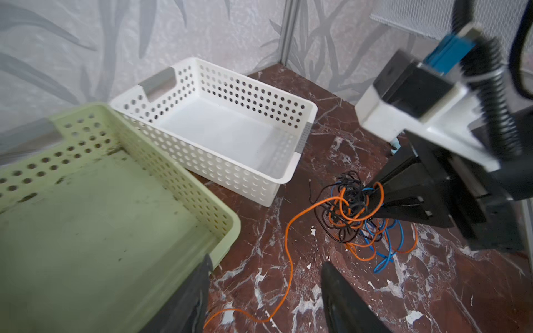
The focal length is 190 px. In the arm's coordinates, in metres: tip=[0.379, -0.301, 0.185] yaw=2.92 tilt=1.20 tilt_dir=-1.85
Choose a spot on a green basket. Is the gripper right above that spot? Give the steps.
Green basket: at (87, 201)
Going straight down, the gripper lands at: (245, 315)
Gap right in the image ≈ -0.237 m
Gap up in the image ≈ 0.124 m
Image right, in the arm's axes = (cos(yaw), sin(yaw)) = (cos(2.92), sin(2.92)) = (-0.976, 0.220)
Image up, in the arm's axes = (-sin(yaw), cos(yaw)) = (-0.220, -0.976)
Move = gap right × image right + gap up × image up = -0.237 × (-0.976, 0.220) + 0.124 × (-0.220, -0.976) = (0.204, -0.173) m
New position = tip + move = (0.379, -0.301) + (0.204, -0.173) = (0.583, -0.474) m
Distance to move = √(0.204² + (-0.173)²) = 0.267 m
Lined up (within 0.02 m)? 0.267 ≥ 0.02, so no
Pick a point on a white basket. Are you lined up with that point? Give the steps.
White basket: at (230, 136)
Going straight down, the gripper lands at: (245, 315)
Gap right in the image ≈ -0.048 m
Gap up in the image ≈ 0.283 m
Image right, in the arm's axes = (cos(yaw), sin(yaw)) = (cos(2.92), sin(2.92)) = (-0.976, 0.220)
Image up, in the arm's axes = (-sin(yaw), cos(yaw)) = (-0.220, -0.976)
Move = gap right × image right + gap up × image up = -0.048 × (-0.976, 0.220) + 0.283 × (-0.220, -0.976) = (-0.015, -0.287) m
New position = tip + move = (0.379, -0.301) + (-0.015, -0.287) = (0.364, -0.588) m
Distance to move = √((-0.015)² + (-0.287)²) = 0.287 m
Lined up (within 0.02 m)? 0.287 ≥ 0.02, so no
